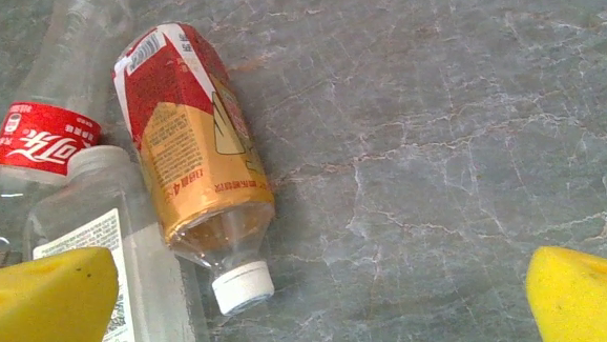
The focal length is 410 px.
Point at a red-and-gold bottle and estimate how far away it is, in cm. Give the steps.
Pixel: (195, 162)
Edge pixels: (147, 185), (255, 149)
Size in pixels = √((255 - 147)² + (185 - 149)²) = 114 px
Actual size ≈ 6.4 cm
Distance = focal length · actual size / size in pixels = 410 · 6.4 / 114 = 23.0 cm
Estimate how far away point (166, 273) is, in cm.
23.2
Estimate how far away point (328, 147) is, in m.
0.274
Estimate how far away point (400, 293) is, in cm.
22.8
